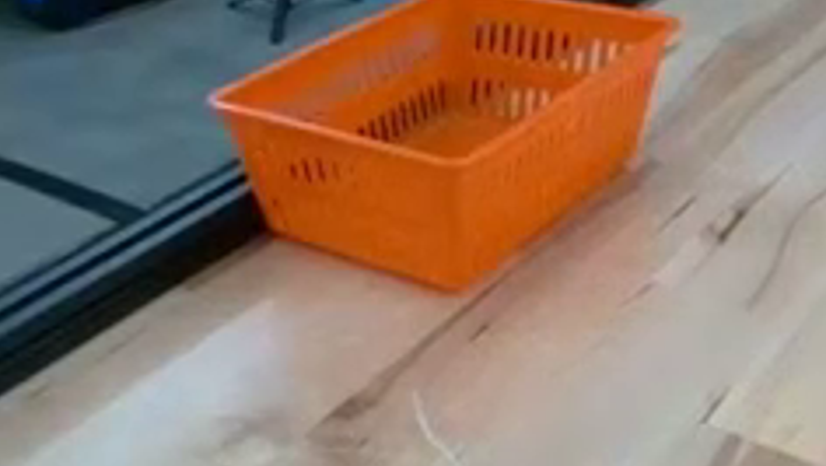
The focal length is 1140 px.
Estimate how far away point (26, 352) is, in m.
0.36
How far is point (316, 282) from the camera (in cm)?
40.2
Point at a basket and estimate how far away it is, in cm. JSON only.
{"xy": [449, 124], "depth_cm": 49.4}
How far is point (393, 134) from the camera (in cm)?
47.5
